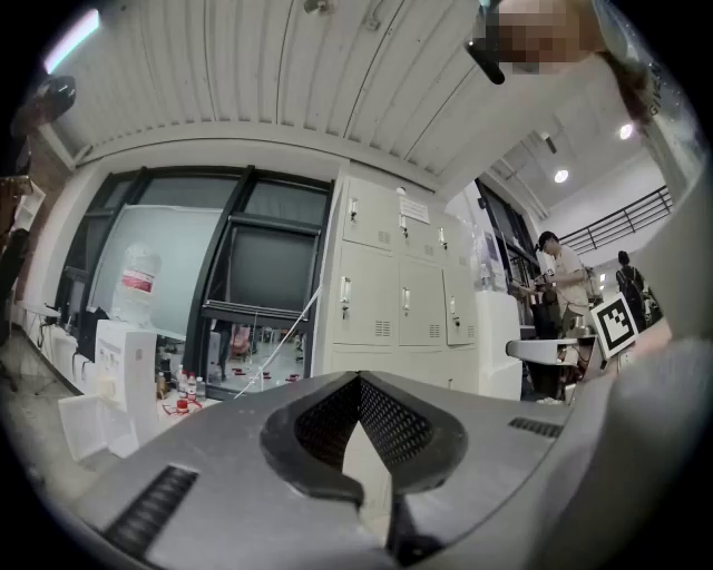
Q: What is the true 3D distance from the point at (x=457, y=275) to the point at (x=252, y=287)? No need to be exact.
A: Looks like 1580 mm.
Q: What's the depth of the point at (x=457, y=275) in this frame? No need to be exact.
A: That's 948 mm.
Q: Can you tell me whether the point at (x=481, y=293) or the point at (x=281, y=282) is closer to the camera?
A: Pretty sure it's the point at (x=481, y=293).
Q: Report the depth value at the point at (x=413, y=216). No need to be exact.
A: Around 954 mm.
